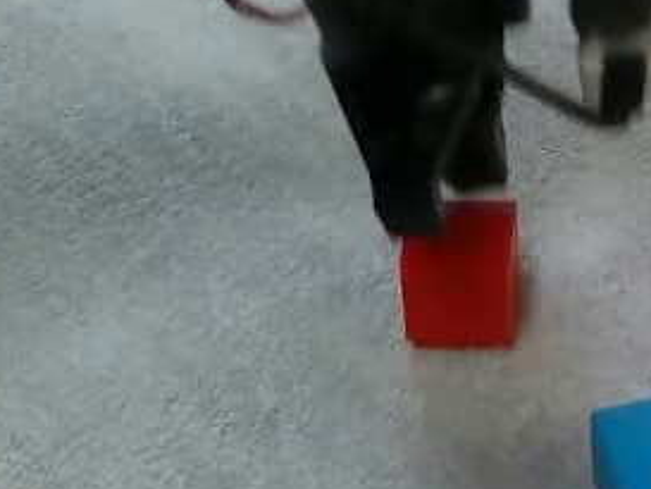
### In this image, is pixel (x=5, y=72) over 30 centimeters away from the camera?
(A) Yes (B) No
A

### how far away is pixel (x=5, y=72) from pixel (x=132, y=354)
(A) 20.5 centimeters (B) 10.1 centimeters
A

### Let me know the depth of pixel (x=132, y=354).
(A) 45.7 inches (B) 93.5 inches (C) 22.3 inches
C

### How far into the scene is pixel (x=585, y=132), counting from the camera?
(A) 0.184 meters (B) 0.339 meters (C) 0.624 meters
C

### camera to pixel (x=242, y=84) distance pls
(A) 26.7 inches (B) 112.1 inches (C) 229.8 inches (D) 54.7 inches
A

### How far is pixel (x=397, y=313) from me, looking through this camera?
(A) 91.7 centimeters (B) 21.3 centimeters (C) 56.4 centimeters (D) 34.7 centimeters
C

